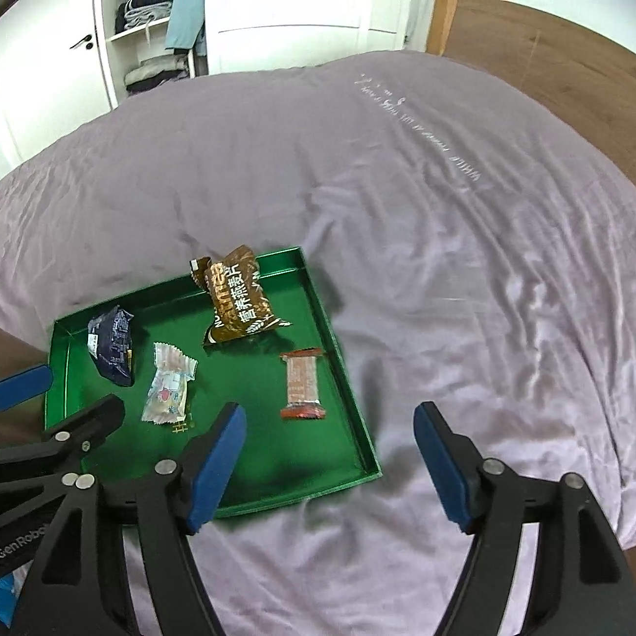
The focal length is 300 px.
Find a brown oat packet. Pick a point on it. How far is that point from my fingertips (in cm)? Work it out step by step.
Where the fingertips would meet: pixel (334, 412), depth ≈ 12.9 cm
Brown oat packet: pixel (231, 279), depth ≈ 23.7 cm
Forward = object depth − fingertip depth = 23.7 − 12.9 = 10.8 cm
Right of the fingertips ≈ -8.4 cm
Down from the fingertips ≈ -7.7 cm
Distance = √(forward² + right² + down²) = √(10.8² + (-8.4)² + (-7.7)²) = 15.7 cm
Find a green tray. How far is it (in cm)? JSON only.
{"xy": [288, 462], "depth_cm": 21.7}
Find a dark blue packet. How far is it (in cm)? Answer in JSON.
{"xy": [108, 343], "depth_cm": 22.4}
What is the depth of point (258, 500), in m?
0.199
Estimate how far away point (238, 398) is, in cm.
23.9
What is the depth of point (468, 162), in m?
0.375
